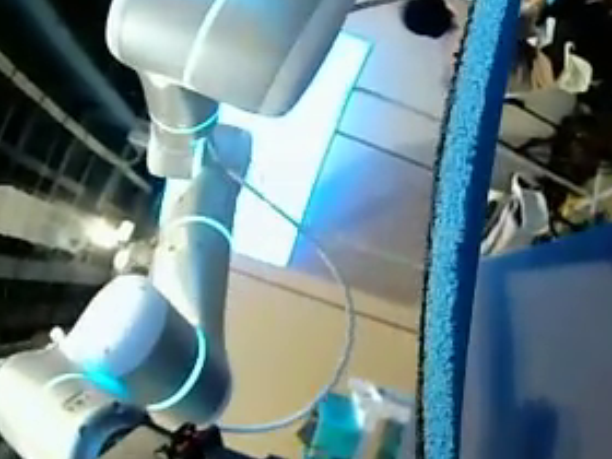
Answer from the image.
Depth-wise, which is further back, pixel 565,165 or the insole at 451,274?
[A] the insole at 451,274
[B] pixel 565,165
B
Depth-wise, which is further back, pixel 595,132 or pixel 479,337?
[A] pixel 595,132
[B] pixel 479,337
A
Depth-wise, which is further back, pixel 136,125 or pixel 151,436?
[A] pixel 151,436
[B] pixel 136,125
B
